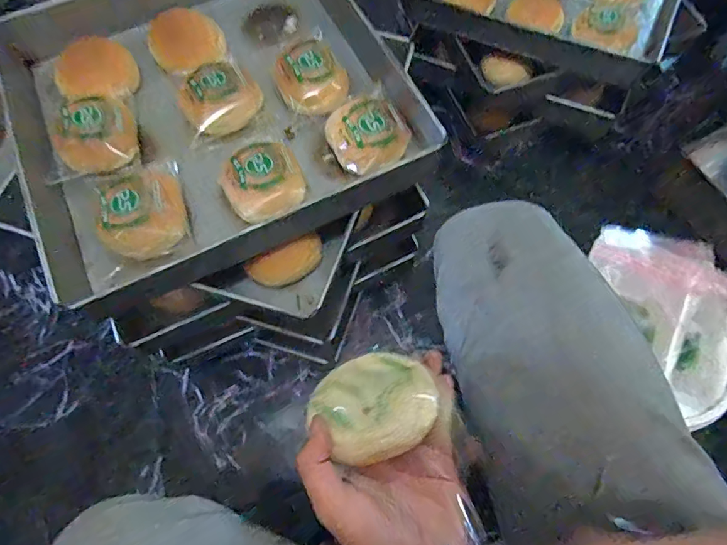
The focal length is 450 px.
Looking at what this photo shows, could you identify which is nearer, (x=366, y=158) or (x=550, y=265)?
(x=550, y=265)

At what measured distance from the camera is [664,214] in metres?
0.822

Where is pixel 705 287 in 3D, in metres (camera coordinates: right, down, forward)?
(0.464, 0.020, 0.610)

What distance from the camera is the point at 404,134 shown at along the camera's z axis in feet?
1.663

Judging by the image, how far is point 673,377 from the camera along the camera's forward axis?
1.904 feet

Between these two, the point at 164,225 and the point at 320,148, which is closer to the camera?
the point at 164,225

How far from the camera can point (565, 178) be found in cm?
89.2

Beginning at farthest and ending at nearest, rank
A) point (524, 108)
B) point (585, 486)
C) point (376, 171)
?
point (524, 108) > point (376, 171) > point (585, 486)

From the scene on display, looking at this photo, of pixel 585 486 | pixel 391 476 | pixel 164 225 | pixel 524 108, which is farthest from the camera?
pixel 524 108

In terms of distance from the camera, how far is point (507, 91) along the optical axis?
0.839 meters

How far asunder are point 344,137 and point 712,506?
0.466m

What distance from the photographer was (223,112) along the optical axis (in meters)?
0.535

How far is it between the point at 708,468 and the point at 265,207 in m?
0.458

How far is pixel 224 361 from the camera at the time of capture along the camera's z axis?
0.775 m

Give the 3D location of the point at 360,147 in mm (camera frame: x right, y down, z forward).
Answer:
(-3, -138, 497)

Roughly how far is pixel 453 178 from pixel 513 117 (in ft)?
0.526

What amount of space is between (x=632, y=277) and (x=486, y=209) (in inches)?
12.88

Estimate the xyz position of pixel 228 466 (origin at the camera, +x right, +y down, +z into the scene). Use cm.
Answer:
(-21.6, 31.0, 72.2)

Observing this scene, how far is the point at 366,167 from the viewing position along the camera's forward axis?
19.84 inches

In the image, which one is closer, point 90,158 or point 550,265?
point 550,265

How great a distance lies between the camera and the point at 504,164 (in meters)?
0.918

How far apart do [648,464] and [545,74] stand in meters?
0.664

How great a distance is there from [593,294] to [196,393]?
0.624m
